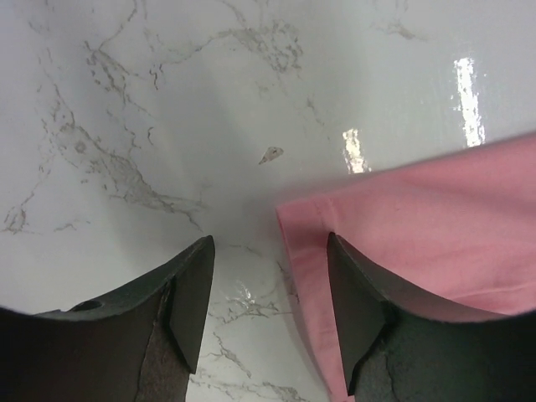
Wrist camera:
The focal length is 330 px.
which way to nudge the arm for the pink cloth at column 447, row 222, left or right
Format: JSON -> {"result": "right"}
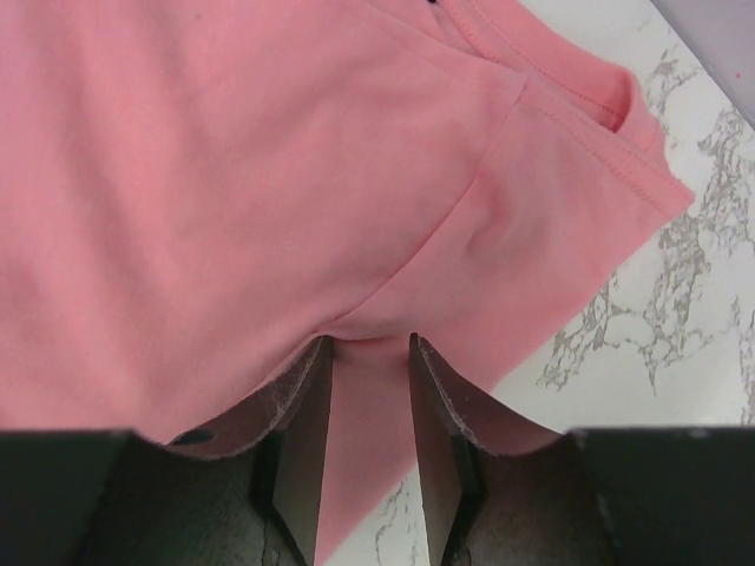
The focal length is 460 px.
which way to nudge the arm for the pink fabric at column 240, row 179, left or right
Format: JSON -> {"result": "left"}
